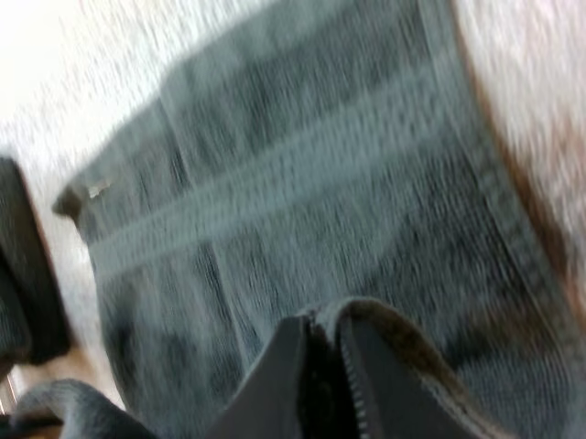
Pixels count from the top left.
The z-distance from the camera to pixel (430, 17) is 16.6 cm.
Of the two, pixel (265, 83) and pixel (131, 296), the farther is pixel (131, 296).
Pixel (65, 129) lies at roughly 32.9 cm from the camera.
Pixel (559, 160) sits 15.5 cm from the camera.
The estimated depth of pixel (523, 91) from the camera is 15.4 cm.
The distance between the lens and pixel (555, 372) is 17.1 cm.
